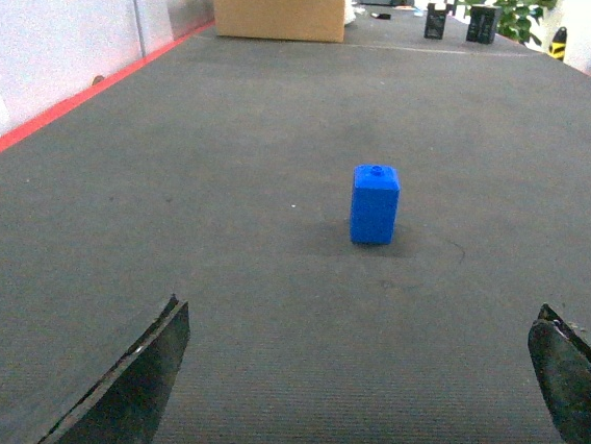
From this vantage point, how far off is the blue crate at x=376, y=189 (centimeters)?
41.6 centimeters.
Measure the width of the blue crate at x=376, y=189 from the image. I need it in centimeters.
4.6 centimeters.
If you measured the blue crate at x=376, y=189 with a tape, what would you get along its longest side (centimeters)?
8.3 centimeters.
